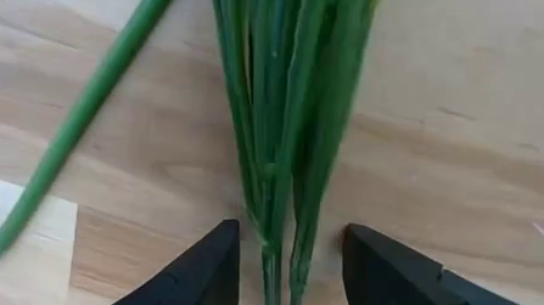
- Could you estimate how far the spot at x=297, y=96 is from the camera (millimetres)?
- approximately 94 mm
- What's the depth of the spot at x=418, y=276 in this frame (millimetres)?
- approximately 72 mm
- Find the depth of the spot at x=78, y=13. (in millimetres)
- approximately 98 mm
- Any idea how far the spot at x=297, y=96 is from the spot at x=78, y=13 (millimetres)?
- approximately 59 mm
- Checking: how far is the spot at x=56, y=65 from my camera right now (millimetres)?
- approximately 103 mm
